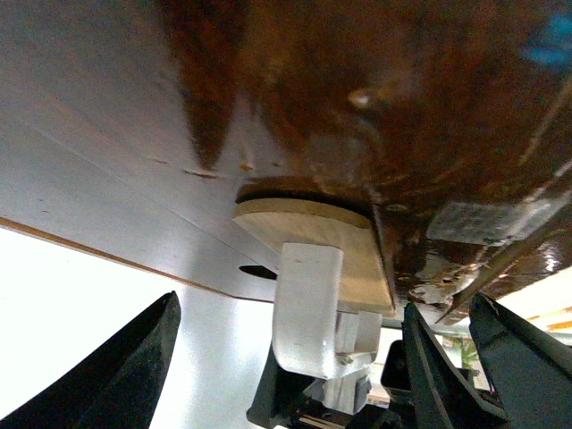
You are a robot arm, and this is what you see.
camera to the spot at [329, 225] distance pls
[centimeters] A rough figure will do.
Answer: Around 7 centimeters.
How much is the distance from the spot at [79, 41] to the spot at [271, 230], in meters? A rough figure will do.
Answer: ~0.05 meters
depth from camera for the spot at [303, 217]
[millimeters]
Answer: Looks like 67 millimeters.
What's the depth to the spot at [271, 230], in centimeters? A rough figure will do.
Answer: Roughly 8 centimeters.
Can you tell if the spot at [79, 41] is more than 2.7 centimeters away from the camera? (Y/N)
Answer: Y
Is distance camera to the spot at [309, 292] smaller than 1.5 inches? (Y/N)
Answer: N
